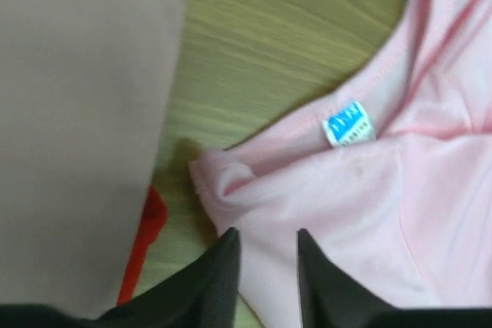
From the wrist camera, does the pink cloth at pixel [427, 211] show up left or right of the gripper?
right
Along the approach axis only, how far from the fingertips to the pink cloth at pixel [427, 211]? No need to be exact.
0.06 m
